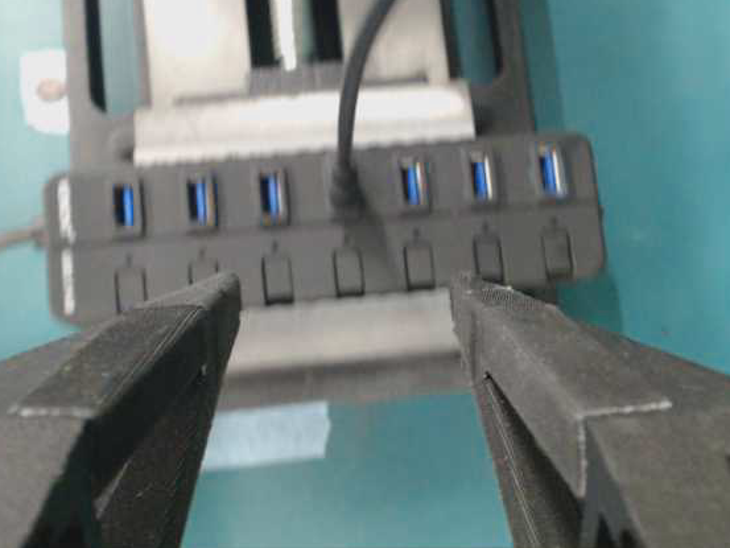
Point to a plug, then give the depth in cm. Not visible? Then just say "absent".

(x=349, y=188), 24 centimetres

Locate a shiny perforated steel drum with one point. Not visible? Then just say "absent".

absent

